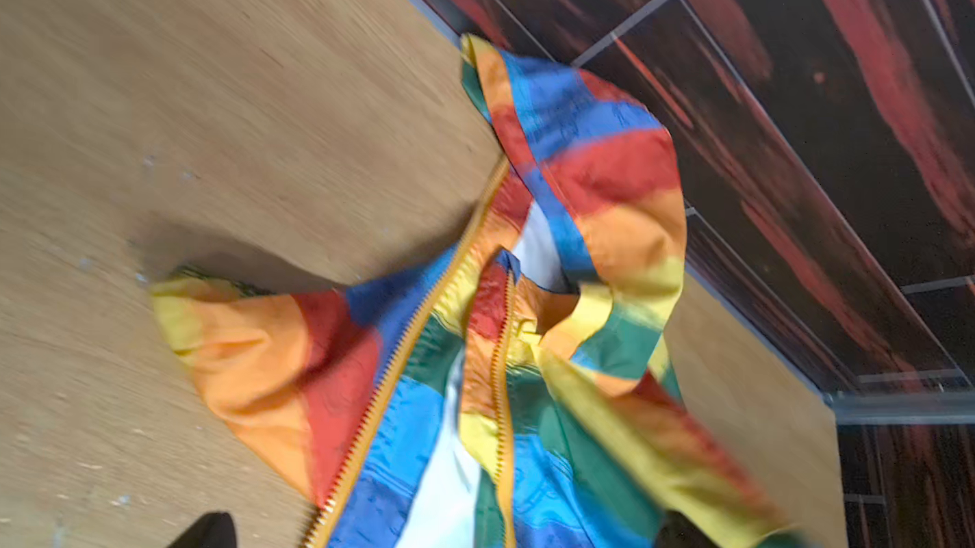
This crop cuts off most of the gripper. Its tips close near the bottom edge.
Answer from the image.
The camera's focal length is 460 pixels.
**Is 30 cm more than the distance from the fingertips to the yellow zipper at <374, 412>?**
yep

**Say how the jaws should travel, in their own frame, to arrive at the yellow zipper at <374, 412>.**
left 3.5 cm, down 10.3 cm and forward 15.2 cm

